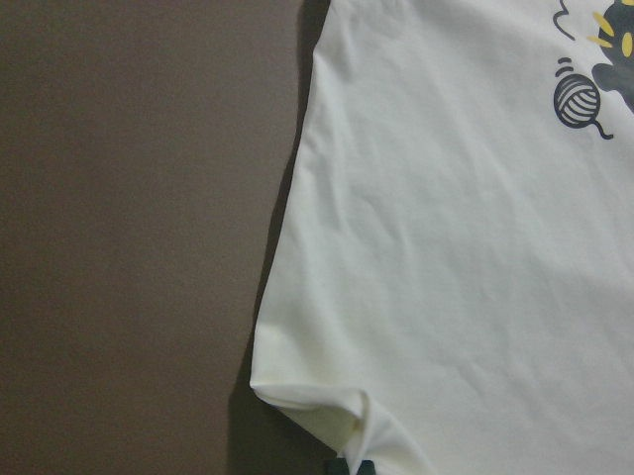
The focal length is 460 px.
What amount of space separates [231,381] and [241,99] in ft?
0.382

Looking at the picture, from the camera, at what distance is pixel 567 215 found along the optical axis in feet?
0.827

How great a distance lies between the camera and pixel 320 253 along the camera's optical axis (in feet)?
0.647

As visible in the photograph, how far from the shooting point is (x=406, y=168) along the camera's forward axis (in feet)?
0.722

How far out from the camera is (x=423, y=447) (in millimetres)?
199

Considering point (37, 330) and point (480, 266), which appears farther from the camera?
point (480, 266)

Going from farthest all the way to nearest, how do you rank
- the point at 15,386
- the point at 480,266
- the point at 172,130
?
1. the point at 480,266
2. the point at 172,130
3. the point at 15,386

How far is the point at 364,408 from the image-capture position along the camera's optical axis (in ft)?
0.532

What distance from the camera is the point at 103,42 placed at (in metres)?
0.181

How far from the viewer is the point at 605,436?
236mm

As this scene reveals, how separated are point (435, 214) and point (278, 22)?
11.5 cm

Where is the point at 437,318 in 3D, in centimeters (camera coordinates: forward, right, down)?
(21.3, 5.5, 3.6)

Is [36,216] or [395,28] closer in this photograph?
[36,216]

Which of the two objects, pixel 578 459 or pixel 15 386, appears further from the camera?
pixel 578 459

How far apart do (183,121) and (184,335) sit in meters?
0.086

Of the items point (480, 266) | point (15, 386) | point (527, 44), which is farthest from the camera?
point (527, 44)

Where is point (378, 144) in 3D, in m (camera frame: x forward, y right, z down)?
(0.217, 0.029, -0.045)

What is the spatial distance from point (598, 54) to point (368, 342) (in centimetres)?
23.5

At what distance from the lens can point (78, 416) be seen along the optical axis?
0.516ft

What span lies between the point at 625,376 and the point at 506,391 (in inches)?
3.22

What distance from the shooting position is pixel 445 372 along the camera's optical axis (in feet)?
0.688

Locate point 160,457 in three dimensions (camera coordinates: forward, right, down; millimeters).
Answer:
(164, -56, 78)

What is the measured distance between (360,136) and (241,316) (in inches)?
3.87
